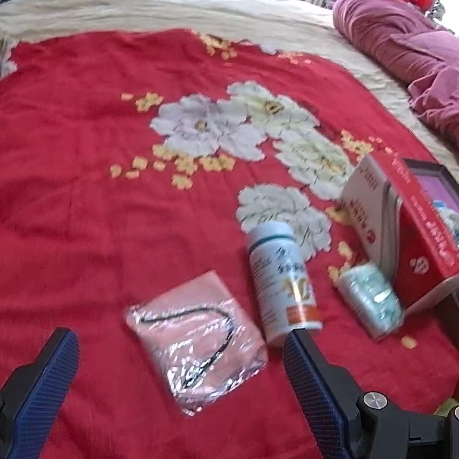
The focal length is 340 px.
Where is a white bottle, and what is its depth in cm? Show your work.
Pixel: (282, 282)
Endpoints: (255, 289), (308, 275)
Span in pixels = √((308 - 255)² + (289 - 275)²) = 55 px
Actual span ≈ 4.7 cm
Distance = focal length · actual span / span in pixels = 340 · 4.7 / 55 = 29.1 cm
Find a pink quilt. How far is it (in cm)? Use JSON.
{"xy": [429, 62], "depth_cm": 69.9}
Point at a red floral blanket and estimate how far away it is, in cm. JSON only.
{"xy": [98, 170], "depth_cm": 36.1}
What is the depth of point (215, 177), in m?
0.38
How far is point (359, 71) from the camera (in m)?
0.80
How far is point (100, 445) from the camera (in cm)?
19.5
